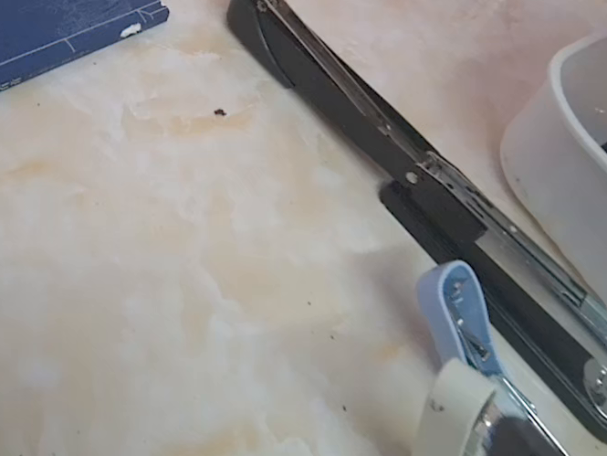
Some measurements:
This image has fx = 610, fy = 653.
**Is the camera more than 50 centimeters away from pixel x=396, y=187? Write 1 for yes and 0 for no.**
0

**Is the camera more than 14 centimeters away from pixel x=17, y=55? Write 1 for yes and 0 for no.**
1

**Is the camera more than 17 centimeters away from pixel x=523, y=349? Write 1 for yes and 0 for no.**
1

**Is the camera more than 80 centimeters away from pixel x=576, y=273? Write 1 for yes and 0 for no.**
0

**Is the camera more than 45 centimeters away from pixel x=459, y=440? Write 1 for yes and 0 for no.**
0

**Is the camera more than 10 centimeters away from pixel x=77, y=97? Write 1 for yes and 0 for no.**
1

